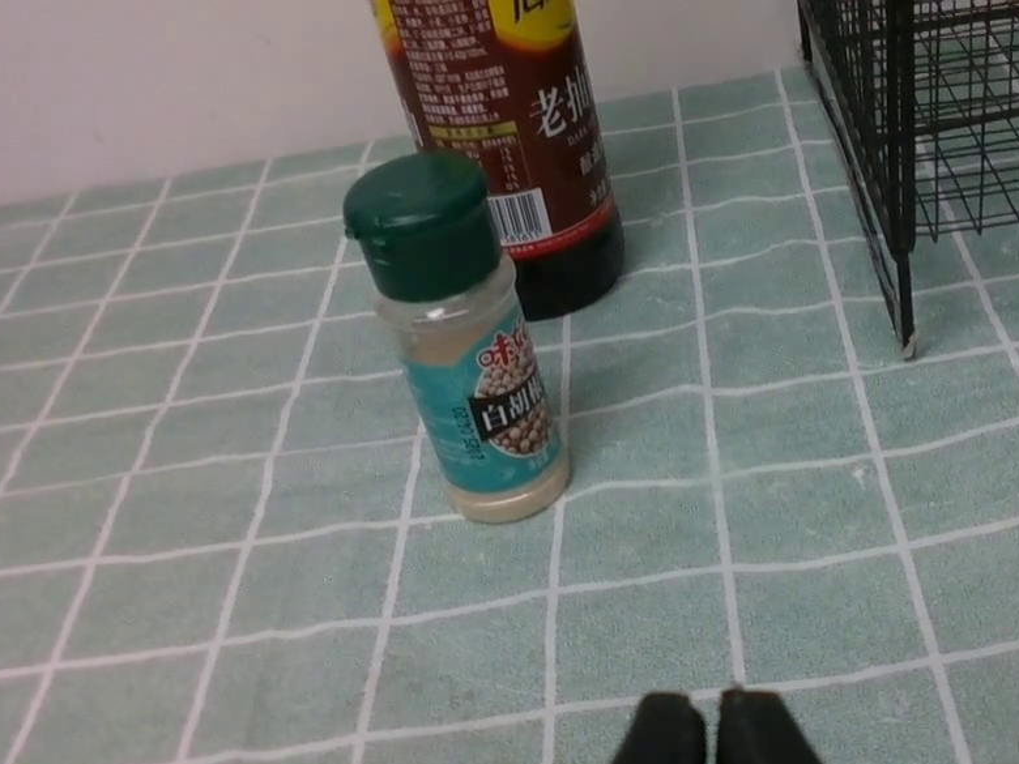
How long is the shaker seen at column 469, row 353 from one end to the other (meters)? Just the number. Answer: 0.106
Measure the width of the shaker seen at column 469, row 353 from the image. I need it in meters. Just the number. Answer: 0.034
